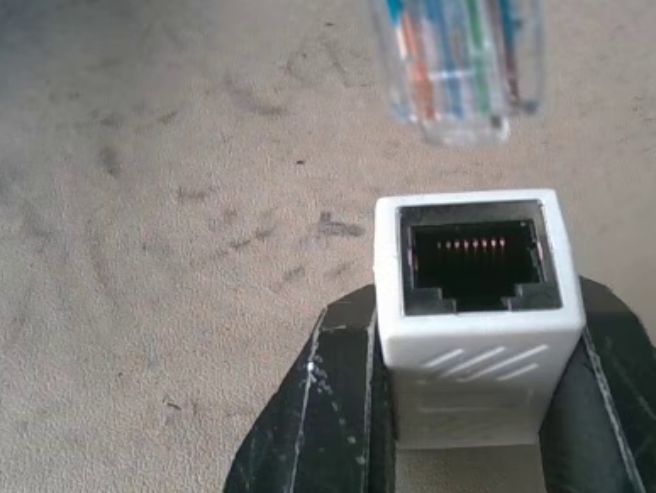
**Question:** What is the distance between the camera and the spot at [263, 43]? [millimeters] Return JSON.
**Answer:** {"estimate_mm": 148}

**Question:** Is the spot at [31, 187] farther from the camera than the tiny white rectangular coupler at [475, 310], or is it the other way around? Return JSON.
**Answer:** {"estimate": "spot at [31, 187]"}

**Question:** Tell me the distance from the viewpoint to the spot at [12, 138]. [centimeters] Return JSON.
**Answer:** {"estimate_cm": 13.4}

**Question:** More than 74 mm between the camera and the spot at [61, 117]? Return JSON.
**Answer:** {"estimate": true}

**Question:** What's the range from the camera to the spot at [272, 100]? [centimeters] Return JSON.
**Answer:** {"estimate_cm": 13.8}

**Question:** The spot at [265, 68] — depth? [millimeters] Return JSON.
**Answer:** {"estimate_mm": 143}

